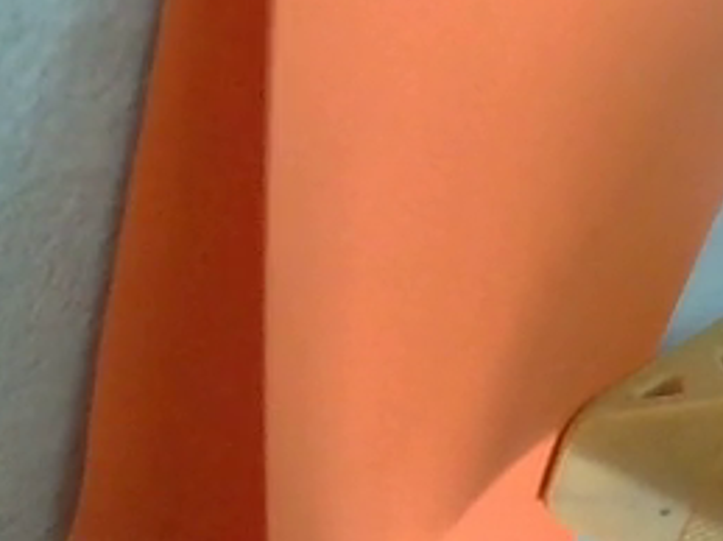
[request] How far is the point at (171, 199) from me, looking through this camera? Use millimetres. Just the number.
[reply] 70
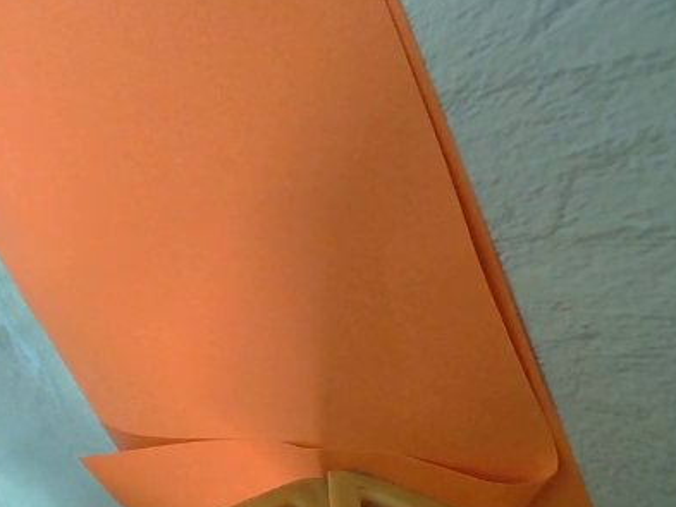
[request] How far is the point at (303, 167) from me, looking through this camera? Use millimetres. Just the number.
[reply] 66
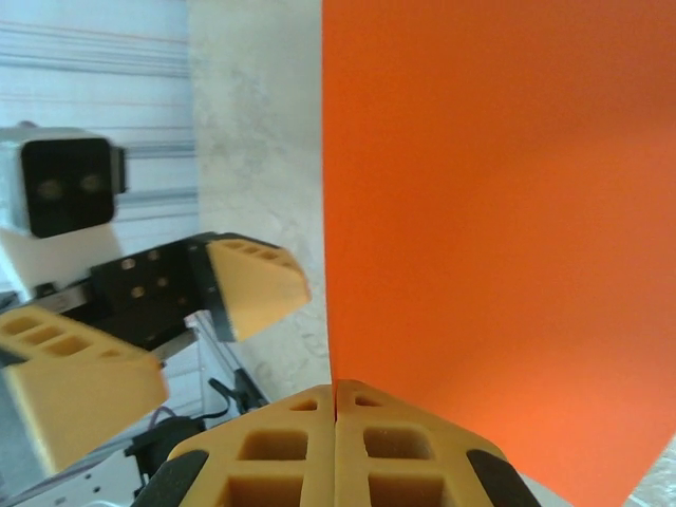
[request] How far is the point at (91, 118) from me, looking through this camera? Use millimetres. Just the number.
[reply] 556
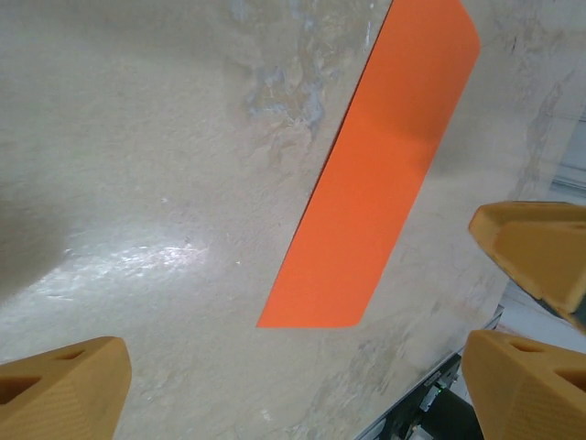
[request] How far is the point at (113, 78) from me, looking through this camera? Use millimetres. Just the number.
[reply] 98
